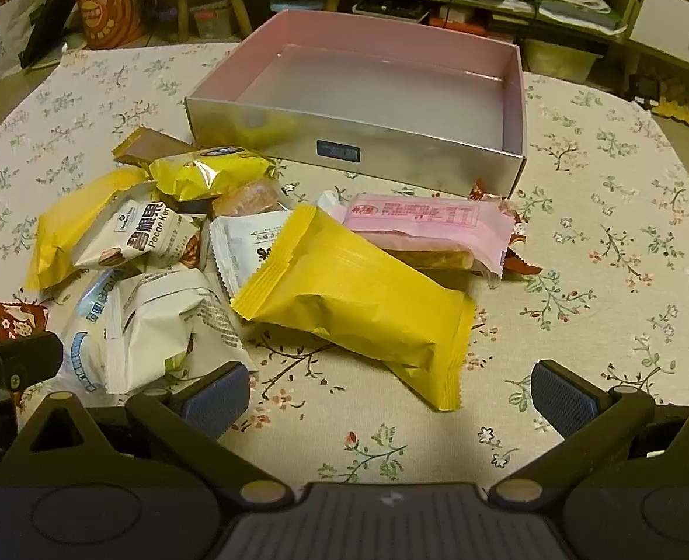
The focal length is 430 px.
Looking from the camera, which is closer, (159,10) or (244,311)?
(244,311)

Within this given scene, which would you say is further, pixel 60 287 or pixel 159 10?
pixel 159 10

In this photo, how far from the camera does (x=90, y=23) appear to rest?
109.0 cm

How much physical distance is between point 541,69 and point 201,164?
3.533ft

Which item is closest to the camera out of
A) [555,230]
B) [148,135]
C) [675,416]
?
[675,416]

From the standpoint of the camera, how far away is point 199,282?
20.7cm

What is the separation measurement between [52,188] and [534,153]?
427 millimetres

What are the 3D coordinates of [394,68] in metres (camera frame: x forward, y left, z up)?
(0.409, -0.048, 0.218)

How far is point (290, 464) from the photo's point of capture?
196 millimetres

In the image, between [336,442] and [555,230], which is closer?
[336,442]

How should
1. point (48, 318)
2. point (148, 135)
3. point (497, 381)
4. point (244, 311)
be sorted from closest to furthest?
1. point (244, 311)
2. point (497, 381)
3. point (48, 318)
4. point (148, 135)

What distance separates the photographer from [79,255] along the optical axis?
7.58 inches

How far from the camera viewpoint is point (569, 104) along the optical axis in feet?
1.267

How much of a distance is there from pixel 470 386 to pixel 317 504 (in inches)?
7.13

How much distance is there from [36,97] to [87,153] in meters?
0.207

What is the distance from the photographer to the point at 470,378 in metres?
0.223

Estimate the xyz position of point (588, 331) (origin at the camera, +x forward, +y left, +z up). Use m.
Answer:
(0.238, -0.150, -0.033)

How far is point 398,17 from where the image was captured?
96.1 centimetres

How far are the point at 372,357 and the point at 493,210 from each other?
102mm

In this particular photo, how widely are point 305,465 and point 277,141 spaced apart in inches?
8.72

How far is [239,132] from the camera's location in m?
0.309

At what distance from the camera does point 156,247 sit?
0.211 m

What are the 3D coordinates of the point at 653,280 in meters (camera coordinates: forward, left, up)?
(0.258, -0.223, -0.002)
